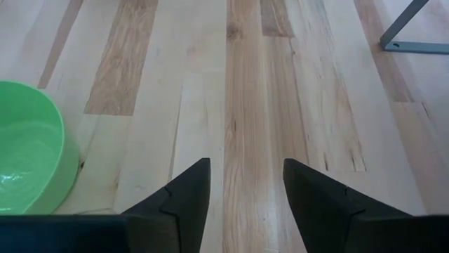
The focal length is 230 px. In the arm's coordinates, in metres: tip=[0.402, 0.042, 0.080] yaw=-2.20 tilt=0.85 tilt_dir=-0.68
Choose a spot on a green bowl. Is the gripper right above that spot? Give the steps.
Green bowl: at (39, 152)
Going straight down, the gripper lands at: (231, 201)
Error right in the image ~ -0.164 m
Error up in the image ~ 0.037 m
Image right, in the arm's axes = (cos(yaw), sin(yaw)) = (cos(-2.20), sin(-2.20)) = (-0.589, -0.808)
Image up, in the arm's axes = (-sin(yaw), cos(yaw)) = (0.808, -0.589)
Move = error right * image right + error up * image up = -0.164 * (-0.589, -0.808) + 0.037 * (0.808, -0.589) = (0.126, 0.111) m
Target = tip + move = (0.402, 0.042) + (0.126, 0.111) = (0.528, 0.153) m
Length of the move = sqrt(0.126**2 + 0.111**2) = 0.168 m
Lined up (within 0.02 m)? 0.168 >= 0.02, so no
